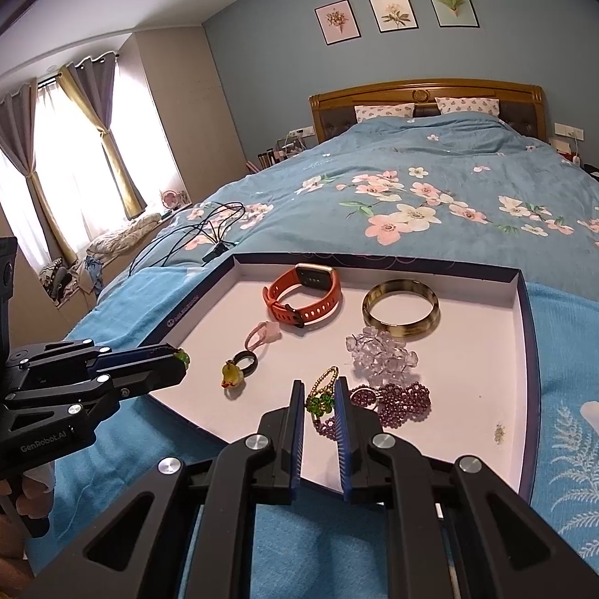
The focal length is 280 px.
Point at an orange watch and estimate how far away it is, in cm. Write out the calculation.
Position in the image: (309, 275)
Edge pixels: (271, 313), (337, 274)
Apparent span = √((337 - 271)² + (313 - 274)²) = 77 px
Real span ≈ 6.5 cm
Depth = focal length × real span / apparent span = 280 × 6.5 / 77 = 23.6 cm
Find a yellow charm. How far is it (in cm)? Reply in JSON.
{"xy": [232, 373], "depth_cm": 19.9}
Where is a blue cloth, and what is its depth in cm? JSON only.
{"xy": [316, 548], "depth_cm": 10.8}
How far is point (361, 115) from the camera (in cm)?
162.8
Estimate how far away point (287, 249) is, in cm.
49.2
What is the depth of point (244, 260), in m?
0.31
